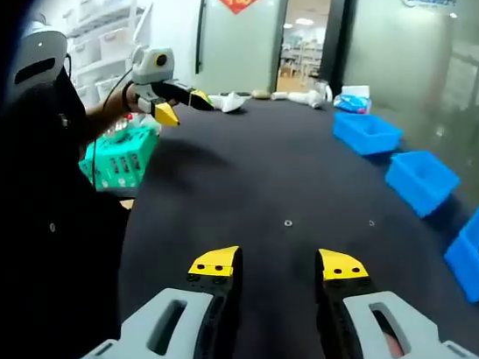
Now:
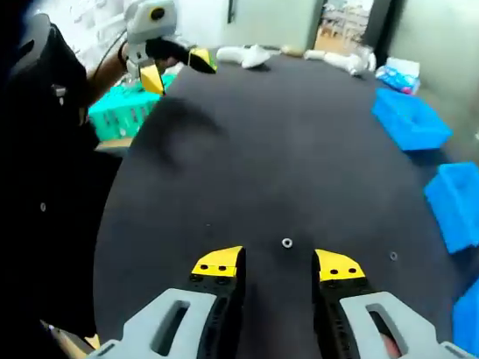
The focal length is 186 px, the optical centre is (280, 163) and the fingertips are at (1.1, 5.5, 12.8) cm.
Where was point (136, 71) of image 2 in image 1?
[148, 107]
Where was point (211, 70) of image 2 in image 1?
[210, 107]
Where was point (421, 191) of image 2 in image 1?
[383, 181]
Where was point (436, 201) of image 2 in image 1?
[397, 184]
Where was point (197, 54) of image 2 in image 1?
[197, 95]
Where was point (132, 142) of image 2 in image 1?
[142, 178]
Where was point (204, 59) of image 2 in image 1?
[204, 99]
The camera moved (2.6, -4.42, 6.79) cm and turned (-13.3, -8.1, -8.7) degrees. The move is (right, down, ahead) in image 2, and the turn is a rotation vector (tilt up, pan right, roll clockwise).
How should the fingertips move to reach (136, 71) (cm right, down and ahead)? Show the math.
Same point in image 1: (148, 107)
Lens distortion: too large to triangulate
Depth ~ 16.2 cm
Right of the camera ~ -18.4 cm
Down from the camera ~ -11.8 cm
Offset = (right, down, depth) - fingertips = (-18.4, -11.8, 16.2) - (1.1, 5.5, 12.8) = (-19.5, -17.3, 3.4) cm
Between the fingers? no
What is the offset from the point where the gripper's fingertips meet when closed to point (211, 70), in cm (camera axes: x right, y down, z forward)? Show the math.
Same point in image 1: (210, 107)
Lens distortion: too large to triangulate
Depth ~ 20.8 cm
Right of the camera ~ -8.9 cm
Down from the camera ~ -12.0 cm
Offset = (right, down, depth) - fingertips = (-8.9, -12.0, 20.8) - (1.1, 5.5, 12.8) = (-10.0, -17.5, 8.0) cm
Between the fingers? no
